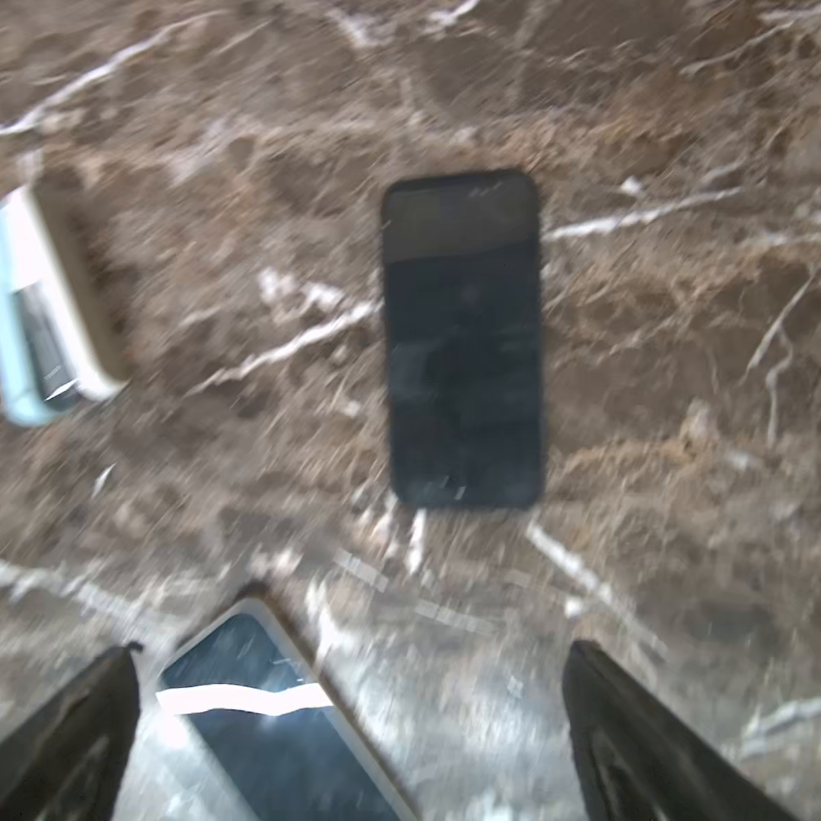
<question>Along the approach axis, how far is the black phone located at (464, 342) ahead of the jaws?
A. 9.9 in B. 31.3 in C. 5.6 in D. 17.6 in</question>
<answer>C</answer>
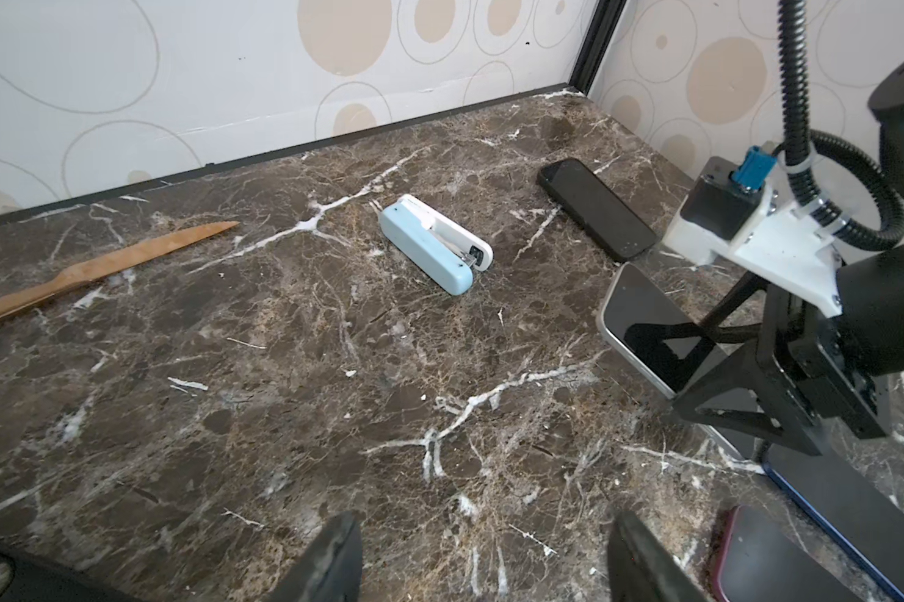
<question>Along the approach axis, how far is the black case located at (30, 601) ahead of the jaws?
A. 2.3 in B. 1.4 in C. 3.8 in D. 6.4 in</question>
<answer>A</answer>
